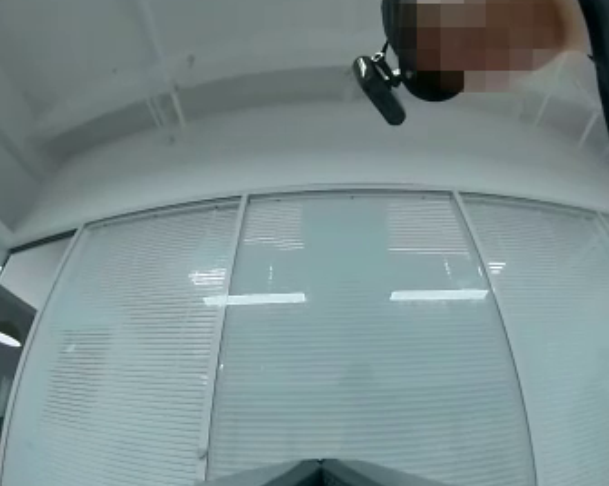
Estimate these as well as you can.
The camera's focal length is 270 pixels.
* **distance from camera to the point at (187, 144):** 1854 millimetres
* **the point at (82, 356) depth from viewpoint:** 931 millimetres
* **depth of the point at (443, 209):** 1263 millimetres
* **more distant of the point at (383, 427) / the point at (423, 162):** The point at (423, 162)
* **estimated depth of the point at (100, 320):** 1043 millimetres
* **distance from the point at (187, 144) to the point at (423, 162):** 1499 millimetres
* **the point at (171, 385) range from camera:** 826 millimetres
